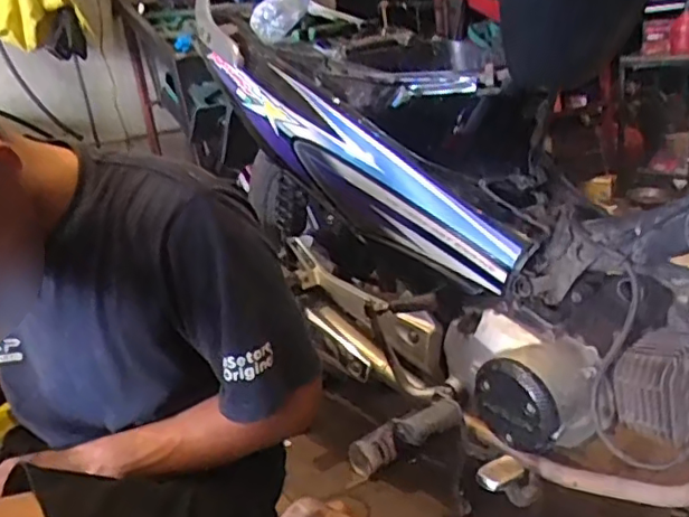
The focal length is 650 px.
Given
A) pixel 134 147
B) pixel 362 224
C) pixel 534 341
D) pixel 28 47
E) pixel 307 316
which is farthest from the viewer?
pixel 134 147

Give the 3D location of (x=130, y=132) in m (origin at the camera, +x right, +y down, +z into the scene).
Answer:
(-0.743, -0.437, 2.259)

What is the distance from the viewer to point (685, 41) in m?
2.191

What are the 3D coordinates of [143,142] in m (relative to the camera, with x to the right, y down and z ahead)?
(-0.713, -0.411, 2.314)

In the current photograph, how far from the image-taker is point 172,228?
64.1 cm

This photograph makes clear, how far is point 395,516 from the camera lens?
115.1 cm

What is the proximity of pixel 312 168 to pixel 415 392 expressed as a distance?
1.266 feet

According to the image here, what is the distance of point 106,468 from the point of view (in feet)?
2.363

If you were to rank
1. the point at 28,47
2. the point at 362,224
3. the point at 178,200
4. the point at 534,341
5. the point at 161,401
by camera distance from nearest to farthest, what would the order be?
the point at 178,200 < the point at 161,401 < the point at 534,341 < the point at 362,224 < the point at 28,47

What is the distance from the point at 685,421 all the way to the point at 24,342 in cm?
79.3

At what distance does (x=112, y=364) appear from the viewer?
730mm

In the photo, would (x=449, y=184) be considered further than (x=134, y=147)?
No

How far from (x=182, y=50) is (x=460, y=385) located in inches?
58.78

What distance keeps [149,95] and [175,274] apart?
181.6 centimetres

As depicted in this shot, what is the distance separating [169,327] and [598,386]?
52.1cm

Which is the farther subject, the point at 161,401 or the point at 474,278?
the point at 474,278

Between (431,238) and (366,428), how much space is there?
0.690 m

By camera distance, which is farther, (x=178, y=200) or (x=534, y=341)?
(x=534, y=341)

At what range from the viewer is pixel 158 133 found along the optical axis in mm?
2298

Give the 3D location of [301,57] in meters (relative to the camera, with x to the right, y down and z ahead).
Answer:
(-0.074, -0.347, 1.125)

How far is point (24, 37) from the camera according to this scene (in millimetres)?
2019

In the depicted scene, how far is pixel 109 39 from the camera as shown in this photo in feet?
7.160

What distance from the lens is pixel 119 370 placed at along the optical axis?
0.730 meters
